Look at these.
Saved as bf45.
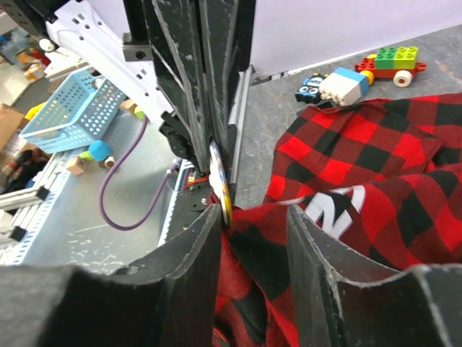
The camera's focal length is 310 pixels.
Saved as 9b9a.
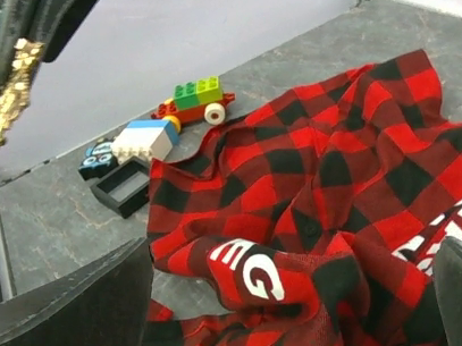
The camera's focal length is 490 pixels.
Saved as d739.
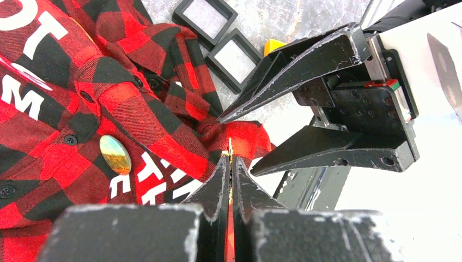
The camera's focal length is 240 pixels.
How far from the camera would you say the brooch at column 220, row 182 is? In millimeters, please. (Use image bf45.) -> It's about 145 millimeters away.
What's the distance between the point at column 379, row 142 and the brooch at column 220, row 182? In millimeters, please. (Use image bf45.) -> approx 366 millimeters
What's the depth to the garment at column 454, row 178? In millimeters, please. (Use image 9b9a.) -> Roughly 419 millimeters.
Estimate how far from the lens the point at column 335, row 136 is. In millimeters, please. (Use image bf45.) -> Looks like 465 millimeters.
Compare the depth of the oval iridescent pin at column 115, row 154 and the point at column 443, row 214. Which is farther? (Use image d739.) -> That would be the point at column 443, row 214.
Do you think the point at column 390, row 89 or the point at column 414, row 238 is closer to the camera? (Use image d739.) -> The point at column 390, row 89 is closest.
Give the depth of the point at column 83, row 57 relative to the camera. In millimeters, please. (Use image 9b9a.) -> I'd estimate 785 millimeters.
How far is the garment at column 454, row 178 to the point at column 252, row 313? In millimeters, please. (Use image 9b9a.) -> 227 millimeters or so.
